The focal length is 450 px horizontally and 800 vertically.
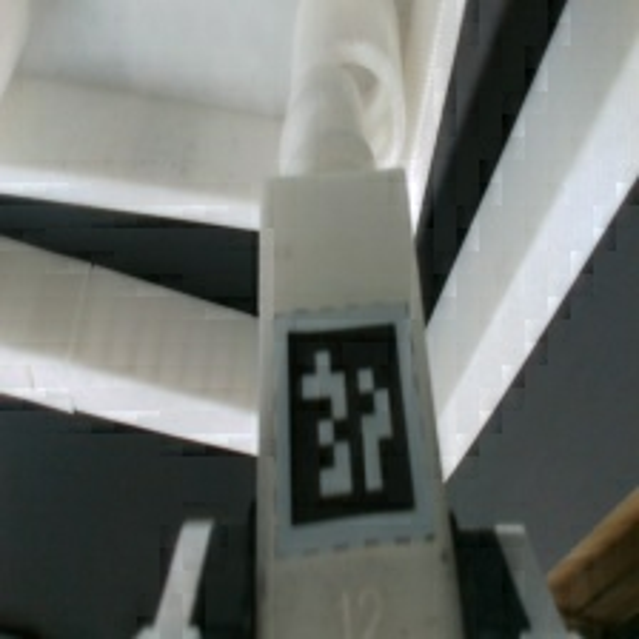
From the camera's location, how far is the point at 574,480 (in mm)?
284

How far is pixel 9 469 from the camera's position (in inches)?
11.07

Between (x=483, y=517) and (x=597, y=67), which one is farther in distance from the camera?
(x=483, y=517)

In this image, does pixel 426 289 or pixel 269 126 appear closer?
pixel 269 126

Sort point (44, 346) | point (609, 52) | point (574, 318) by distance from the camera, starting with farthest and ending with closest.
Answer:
1. point (574, 318)
2. point (44, 346)
3. point (609, 52)

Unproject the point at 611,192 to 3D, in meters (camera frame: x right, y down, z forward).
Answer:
(0.088, -0.021, 0.138)

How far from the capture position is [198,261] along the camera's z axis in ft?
0.642

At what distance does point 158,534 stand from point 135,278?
160 millimetres

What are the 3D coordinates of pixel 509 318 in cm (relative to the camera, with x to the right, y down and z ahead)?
(6.7, 0.1, 16.4)

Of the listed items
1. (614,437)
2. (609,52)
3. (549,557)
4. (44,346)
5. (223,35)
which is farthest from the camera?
(549,557)

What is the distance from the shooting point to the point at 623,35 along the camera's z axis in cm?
11.6

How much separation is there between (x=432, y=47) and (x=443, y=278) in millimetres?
78

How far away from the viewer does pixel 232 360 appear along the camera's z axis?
0.201 meters

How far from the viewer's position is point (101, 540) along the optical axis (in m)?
0.328

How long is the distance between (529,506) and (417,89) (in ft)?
0.726

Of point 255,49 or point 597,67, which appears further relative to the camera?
point 255,49

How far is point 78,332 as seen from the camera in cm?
18.7

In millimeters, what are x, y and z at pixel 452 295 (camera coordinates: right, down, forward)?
(55, -5, 194)

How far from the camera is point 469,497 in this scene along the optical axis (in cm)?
29.6

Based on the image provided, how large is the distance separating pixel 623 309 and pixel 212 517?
0.825 ft

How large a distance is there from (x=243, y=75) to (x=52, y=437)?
0.194m

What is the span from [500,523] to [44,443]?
0.293 metres

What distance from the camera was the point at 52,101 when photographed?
153mm
